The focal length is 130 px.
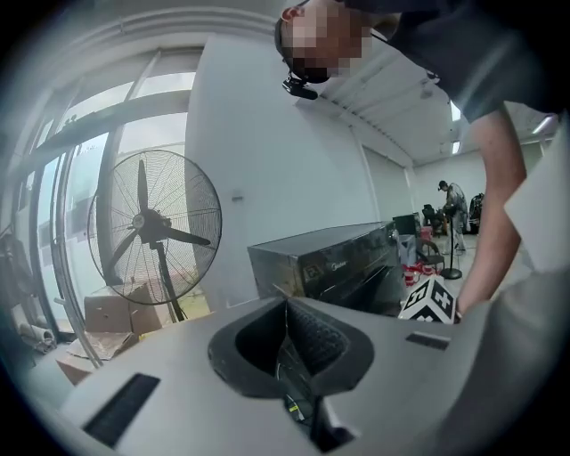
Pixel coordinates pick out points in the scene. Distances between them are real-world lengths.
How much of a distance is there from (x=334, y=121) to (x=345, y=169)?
910 mm

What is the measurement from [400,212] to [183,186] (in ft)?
14.537

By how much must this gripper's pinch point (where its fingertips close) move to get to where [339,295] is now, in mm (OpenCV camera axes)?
(135, 120, 199)

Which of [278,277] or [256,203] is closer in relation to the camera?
[278,277]

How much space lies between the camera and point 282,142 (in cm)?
127.3

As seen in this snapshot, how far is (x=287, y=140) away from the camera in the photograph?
4.262 ft

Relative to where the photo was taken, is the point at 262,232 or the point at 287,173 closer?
the point at 262,232

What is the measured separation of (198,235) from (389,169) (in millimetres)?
4386

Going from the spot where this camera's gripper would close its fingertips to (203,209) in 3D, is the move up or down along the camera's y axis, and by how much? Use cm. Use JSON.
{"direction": "up", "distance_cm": 15.5}

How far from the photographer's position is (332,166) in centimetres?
158.6

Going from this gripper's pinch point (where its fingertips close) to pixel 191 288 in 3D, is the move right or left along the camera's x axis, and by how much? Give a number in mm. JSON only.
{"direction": "left", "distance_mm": 480}

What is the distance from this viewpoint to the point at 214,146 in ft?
3.153

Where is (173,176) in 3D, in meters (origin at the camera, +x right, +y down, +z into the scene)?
(-0.622, -0.289, 0.595)

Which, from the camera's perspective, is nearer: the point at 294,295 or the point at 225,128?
the point at 294,295

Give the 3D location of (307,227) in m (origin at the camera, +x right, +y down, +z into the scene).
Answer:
(0.234, -0.007, 1.318)

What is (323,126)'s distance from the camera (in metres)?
1.611

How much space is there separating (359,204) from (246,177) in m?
1.588

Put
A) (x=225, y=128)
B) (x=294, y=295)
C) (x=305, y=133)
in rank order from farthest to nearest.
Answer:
(x=305, y=133)
(x=225, y=128)
(x=294, y=295)

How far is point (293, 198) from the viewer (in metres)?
1.271

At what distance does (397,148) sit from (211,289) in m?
5.347

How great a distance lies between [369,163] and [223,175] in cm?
275.6

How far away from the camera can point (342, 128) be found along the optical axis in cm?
184.2

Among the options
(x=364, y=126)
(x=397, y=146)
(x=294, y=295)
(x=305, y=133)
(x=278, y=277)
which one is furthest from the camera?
(x=397, y=146)

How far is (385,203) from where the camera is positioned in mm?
2499

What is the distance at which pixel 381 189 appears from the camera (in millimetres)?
2484

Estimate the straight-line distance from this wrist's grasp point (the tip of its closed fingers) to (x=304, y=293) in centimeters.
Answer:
18.9

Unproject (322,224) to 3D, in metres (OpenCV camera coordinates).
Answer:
(0.418, -0.036, 1.414)
